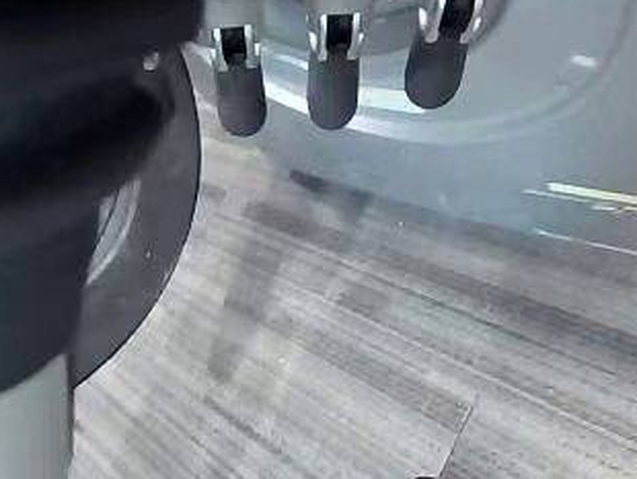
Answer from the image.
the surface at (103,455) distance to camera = 82 cm.
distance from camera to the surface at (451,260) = 71 cm.
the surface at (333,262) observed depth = 78 cm.
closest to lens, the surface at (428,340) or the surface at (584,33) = The surface at (584,33).
